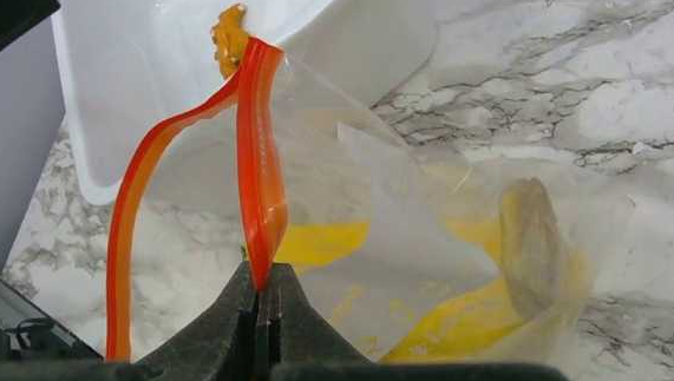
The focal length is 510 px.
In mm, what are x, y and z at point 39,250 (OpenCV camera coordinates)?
(-409, 82, 663)

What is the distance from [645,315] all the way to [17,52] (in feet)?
2.626

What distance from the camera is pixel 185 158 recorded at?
1.244ft

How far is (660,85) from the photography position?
343mm

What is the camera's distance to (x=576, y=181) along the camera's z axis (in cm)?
35.0

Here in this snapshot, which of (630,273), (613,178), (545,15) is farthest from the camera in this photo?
(545,15)

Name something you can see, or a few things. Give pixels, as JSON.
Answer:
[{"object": "red-orange zipper", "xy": [260, 173]}]

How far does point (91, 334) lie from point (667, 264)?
0.546 m

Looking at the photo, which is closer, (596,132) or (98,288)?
(596,132)

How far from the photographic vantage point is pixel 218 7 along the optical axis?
23.91 inches

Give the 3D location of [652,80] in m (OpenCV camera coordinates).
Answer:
(0.200, -0.070, 0.346)

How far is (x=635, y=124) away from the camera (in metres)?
0.343

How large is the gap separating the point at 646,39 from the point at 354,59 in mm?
191

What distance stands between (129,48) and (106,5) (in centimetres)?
7.1

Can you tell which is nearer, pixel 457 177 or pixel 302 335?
pixel 302 335

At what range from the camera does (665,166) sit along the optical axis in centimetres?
32.7

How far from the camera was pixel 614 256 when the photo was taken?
32.5 cm

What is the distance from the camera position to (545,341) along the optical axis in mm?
321
